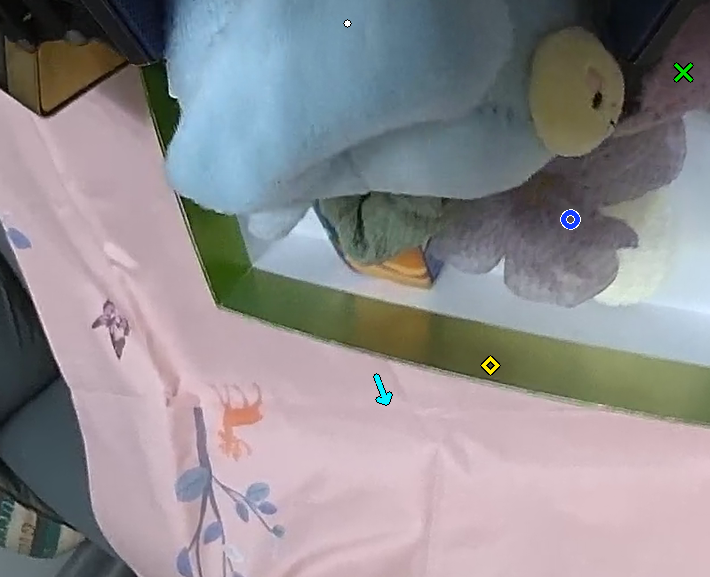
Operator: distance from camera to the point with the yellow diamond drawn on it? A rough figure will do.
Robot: 23 cm
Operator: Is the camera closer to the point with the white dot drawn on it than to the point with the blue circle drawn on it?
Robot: yes
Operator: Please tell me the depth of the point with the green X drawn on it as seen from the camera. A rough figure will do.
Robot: 10 cm
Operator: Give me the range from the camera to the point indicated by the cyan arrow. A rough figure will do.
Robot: 39 cm
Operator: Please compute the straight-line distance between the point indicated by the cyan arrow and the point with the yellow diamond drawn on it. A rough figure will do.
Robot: 17 cm
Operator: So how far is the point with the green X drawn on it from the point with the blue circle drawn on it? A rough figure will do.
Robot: 9 cm
